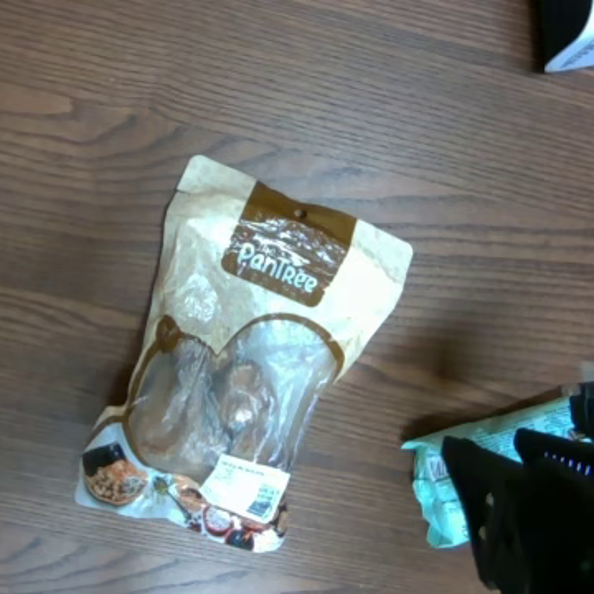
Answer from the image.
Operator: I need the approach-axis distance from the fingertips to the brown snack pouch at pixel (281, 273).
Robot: 0.235 meters
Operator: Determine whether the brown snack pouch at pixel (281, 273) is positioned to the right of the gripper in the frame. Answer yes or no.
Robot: Yes
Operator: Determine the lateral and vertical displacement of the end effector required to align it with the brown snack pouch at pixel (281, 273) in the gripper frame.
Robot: 0.032 meters to the right; 0.060 meters down
